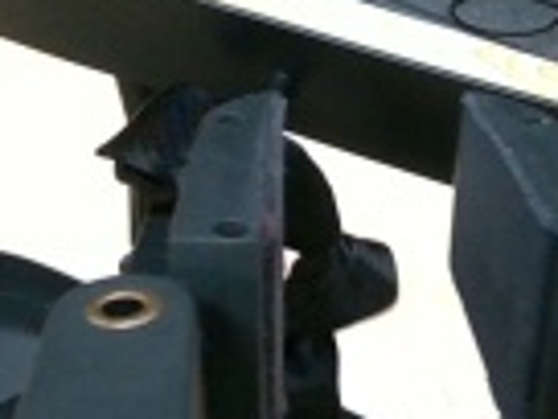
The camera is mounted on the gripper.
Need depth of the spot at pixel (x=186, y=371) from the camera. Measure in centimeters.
6.5 centimeters
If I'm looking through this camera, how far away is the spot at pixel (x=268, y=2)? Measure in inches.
17.1 inches
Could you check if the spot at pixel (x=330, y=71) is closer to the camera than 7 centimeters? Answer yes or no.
No
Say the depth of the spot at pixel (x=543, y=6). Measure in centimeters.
138.9 centimeters
